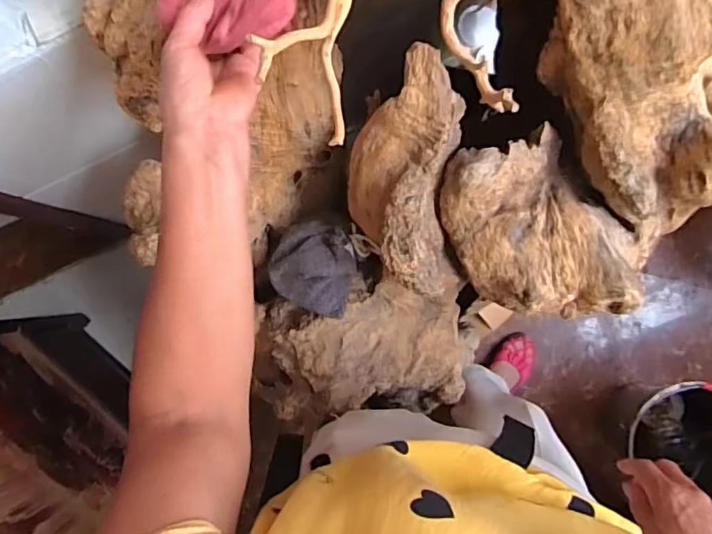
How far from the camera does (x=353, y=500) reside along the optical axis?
32.0 cm

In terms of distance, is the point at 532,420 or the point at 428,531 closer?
the point at 428,531

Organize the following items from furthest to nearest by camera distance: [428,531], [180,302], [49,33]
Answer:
[49,33] → [180,302] → [428,531]

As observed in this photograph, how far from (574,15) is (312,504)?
0.383 metres

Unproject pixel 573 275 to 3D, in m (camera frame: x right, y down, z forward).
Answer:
(0.211, 0.008, 0.547)

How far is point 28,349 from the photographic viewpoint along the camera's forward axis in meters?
1.013

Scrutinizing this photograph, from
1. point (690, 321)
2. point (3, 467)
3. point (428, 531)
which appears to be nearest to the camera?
point (428, 531)

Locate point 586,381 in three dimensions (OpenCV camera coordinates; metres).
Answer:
(0.517, 0.258, 1.269)

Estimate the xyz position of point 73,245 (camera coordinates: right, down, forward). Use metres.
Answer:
(-0.696, -0.052, 1.288)

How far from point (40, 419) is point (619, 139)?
0.902 m

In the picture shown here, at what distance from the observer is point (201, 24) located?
0.374 m

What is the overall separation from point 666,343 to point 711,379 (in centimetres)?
12.0

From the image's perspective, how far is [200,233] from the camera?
1.199 ft

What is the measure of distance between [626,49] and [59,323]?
1165 millimetres

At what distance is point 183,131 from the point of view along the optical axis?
14.17 inches

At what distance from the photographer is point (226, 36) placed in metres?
0.377

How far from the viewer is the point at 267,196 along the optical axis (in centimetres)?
65.1

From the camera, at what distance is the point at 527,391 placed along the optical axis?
4.180ft

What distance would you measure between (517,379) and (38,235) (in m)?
1.182

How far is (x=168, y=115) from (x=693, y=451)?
1.239 metres

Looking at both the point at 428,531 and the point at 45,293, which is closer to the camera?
the point at 428,531

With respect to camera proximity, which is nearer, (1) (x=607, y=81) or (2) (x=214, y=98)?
(2) (x=214, y=98)

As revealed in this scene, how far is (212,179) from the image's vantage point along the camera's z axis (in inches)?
14.43
